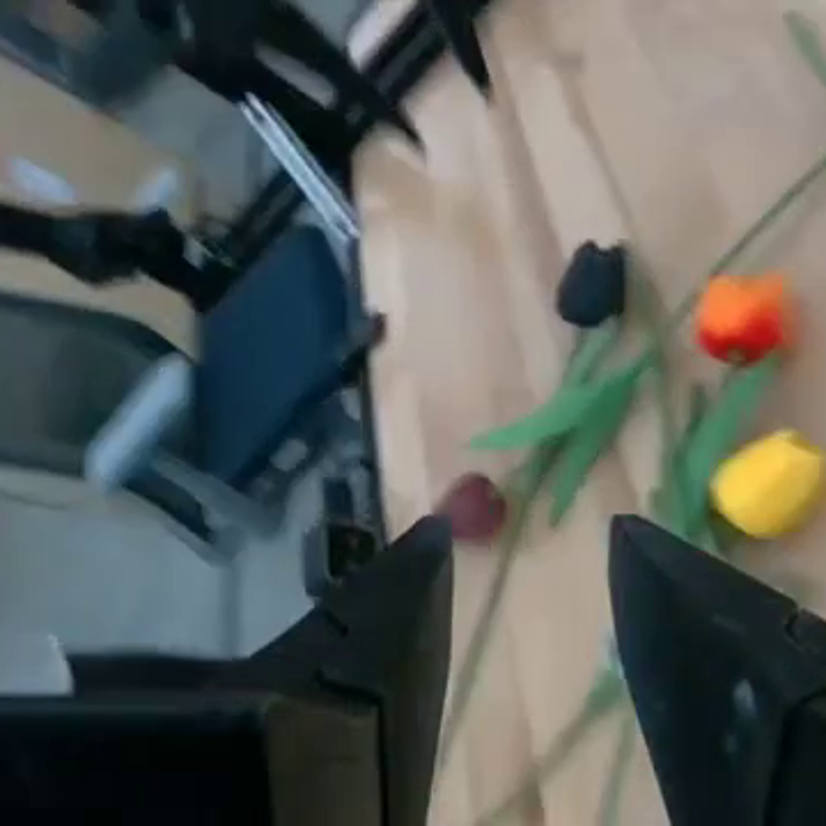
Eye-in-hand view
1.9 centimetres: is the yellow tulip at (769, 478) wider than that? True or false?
True.
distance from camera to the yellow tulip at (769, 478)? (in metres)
About 0.287 metres.
